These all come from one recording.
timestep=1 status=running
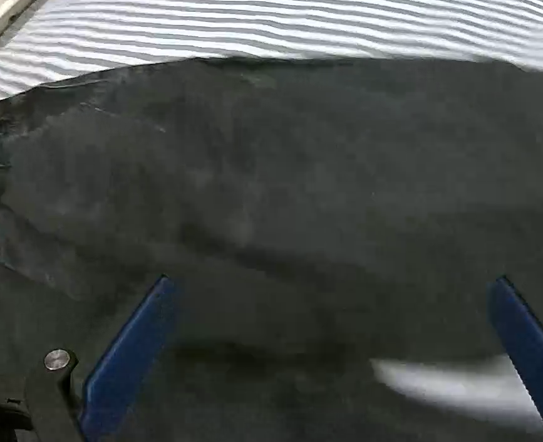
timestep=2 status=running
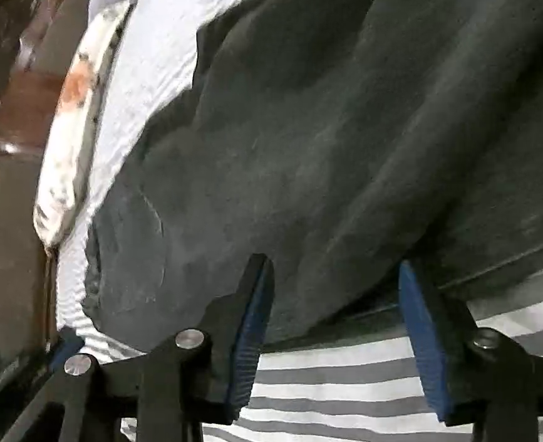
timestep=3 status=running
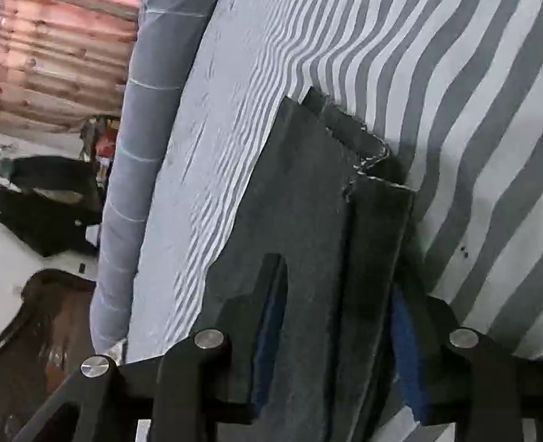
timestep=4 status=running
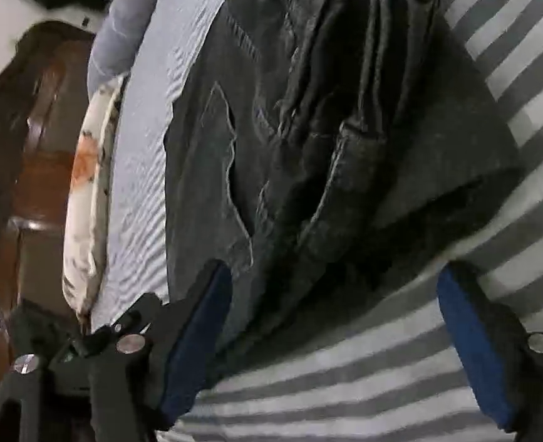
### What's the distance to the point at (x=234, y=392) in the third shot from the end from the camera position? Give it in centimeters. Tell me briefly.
About 7 cm.

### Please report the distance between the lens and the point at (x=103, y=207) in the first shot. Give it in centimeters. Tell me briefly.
23 cm, roughly.

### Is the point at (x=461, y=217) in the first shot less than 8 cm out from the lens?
no

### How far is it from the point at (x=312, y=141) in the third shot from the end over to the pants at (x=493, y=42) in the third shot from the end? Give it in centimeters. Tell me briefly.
Estimated: 9 cm.

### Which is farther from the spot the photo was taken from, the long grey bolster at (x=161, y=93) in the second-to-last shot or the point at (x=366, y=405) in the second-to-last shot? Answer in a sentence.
The long grey bolster at (x=161, y=93) in the second-to-last shot is further.

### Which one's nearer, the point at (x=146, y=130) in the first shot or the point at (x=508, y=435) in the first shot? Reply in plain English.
The point at (x=508, y=435) in the first shot, by the look of it.

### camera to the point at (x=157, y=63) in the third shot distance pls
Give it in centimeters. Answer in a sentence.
The depth is 89 cm.

